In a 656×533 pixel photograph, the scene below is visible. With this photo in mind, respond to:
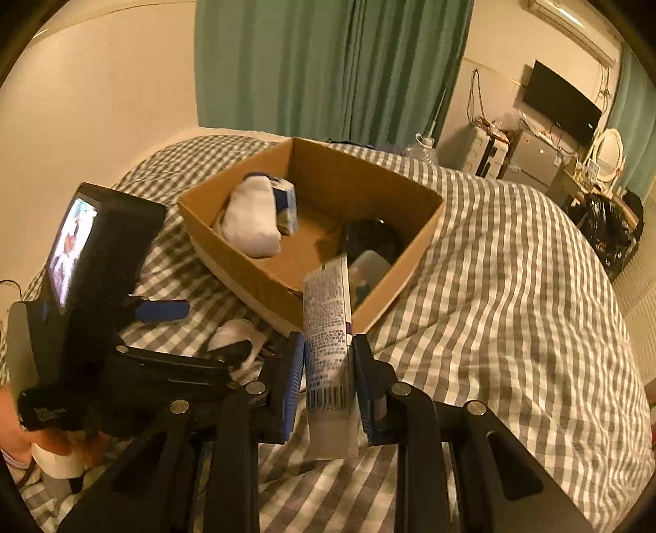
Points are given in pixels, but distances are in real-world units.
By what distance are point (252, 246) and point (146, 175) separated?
0.365 meters

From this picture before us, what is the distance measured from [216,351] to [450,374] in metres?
0.182

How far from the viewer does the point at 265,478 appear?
0.131 metres

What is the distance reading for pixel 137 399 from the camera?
78 millimetres

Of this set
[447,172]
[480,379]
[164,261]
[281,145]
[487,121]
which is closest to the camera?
[480,379]

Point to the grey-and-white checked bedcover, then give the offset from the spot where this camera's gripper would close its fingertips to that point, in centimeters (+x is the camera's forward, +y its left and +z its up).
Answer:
(512, 308), offset (10.0, -20.8, 0.0)

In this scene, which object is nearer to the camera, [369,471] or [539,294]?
[369,471]

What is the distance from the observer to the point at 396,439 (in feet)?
0.206

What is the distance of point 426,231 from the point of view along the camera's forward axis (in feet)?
0.711

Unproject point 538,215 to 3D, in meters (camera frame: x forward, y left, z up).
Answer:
(0.272, -0.316, 0.090)

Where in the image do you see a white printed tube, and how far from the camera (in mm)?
[328, 340], 116 mm

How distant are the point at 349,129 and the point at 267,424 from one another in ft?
8.097

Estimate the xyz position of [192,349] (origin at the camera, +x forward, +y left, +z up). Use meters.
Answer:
(0.216, 0.133, -0.073)

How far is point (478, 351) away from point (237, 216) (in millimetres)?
285

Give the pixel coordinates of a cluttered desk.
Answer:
[566,187]

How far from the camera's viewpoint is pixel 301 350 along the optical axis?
0.112 metres

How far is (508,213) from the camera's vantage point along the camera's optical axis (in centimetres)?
29.0

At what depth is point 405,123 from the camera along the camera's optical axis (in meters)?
1.847

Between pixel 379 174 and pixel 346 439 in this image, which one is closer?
pixel 346 439

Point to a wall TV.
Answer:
(562, 102)

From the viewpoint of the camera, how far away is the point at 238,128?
3.416ft
